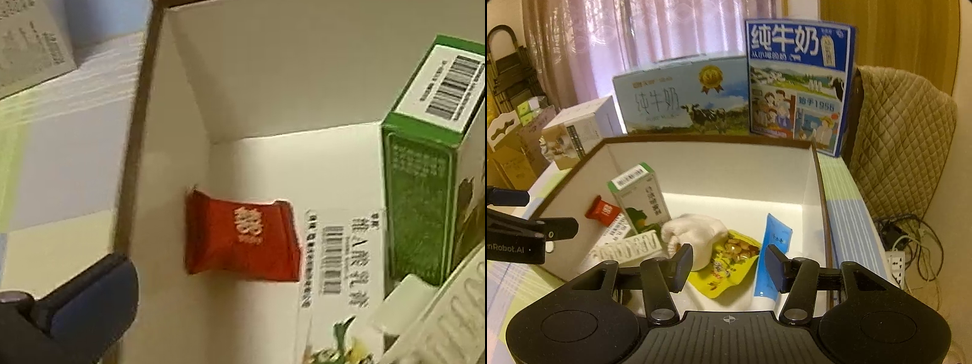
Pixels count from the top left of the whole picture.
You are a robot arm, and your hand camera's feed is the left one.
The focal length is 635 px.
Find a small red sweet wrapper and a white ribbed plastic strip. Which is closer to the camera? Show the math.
Small red sweet wrapper: pixel (241, 235), depth ≈ 30.0 cm
White ribbed plastic strip: pixel (476, 298), depth ≈ 24.4 cm
Comparison: 24.4 < 30.0
Closer: white ribbed plastic strip
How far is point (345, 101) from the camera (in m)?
0.368
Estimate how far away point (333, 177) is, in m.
0.357
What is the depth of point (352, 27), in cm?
33.2
